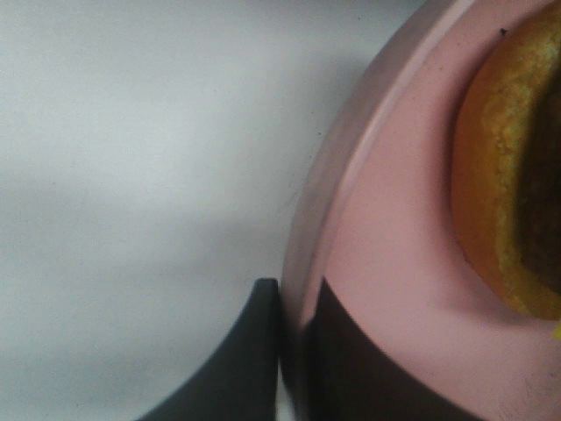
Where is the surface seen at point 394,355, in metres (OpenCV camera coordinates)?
(0.035, 0.050, 0.136)

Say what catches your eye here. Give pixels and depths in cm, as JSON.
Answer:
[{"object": "pink plate", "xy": [394, 219], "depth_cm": 12.6}, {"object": "burger", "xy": [508, 174], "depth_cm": 11.8}]

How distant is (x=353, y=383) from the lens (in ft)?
0.23

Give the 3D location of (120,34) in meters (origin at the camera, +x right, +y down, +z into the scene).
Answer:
(-0.063, -0.063, 0.175)

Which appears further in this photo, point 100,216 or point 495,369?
point 100,216

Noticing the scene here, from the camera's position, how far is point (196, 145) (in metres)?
0.20

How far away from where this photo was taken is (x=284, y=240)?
9.25 inches

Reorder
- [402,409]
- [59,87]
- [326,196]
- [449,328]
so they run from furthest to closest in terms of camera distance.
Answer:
[59,87]
[449,328]
[326,196]
[402,409]

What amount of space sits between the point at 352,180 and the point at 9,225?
0.468 feet

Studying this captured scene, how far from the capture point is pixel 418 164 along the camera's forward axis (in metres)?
0.12

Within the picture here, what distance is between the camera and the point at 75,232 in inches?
7.07

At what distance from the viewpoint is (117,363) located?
0.20 m

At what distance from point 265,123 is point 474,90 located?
0.11 meters

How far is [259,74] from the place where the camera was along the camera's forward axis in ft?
0.69

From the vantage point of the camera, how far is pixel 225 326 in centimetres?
22.7

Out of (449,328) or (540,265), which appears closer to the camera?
(540,265)

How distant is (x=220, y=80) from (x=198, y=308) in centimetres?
11.0

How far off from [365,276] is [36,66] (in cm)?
13.9
